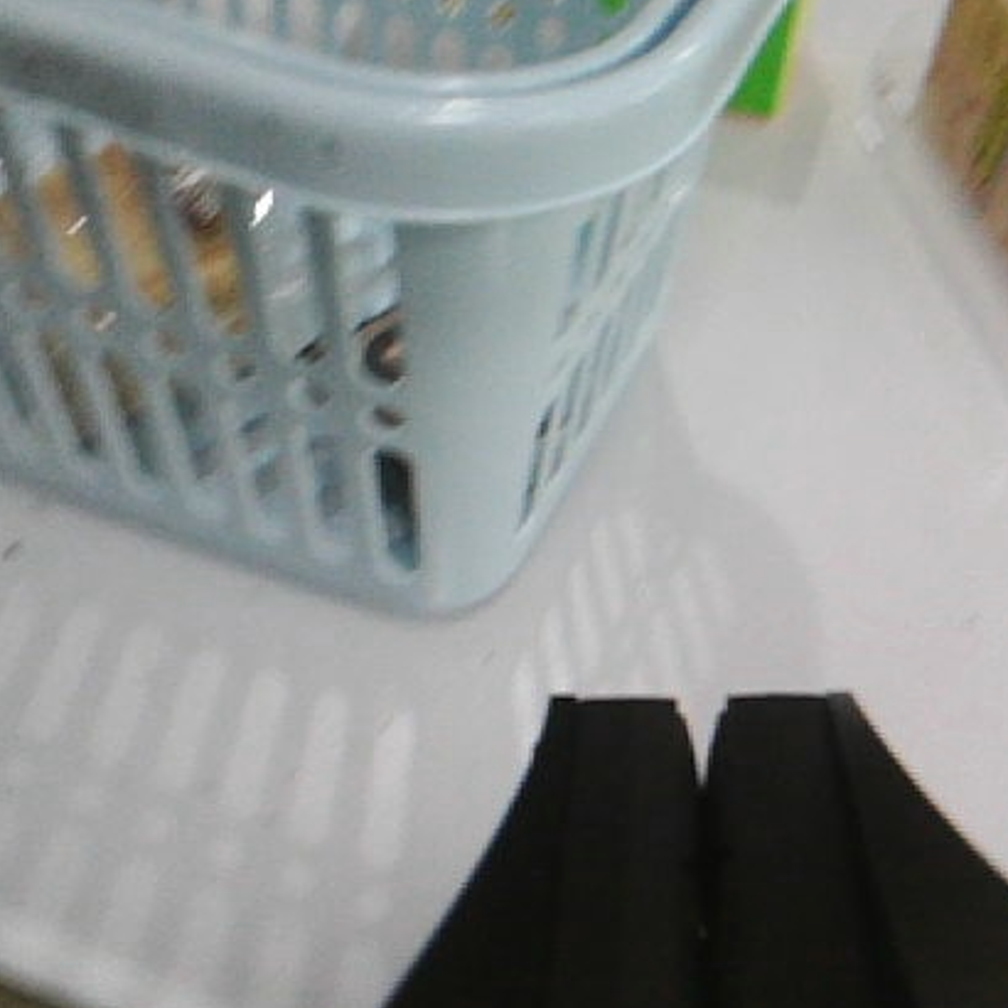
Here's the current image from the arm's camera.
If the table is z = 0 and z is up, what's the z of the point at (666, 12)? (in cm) 18.7 centimetres
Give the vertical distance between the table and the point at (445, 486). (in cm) 7.1 centimetres
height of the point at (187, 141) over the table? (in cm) 17.6 centimetres
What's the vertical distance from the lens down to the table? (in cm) 30.0 centimetres
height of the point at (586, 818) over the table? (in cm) 21.3 centimetres
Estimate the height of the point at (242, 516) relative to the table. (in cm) 3.2 centimetres
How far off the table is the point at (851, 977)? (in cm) 22.1 centimetres
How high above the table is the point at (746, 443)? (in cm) 0.0 centimetres
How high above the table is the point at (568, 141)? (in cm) 18.2 centimetres
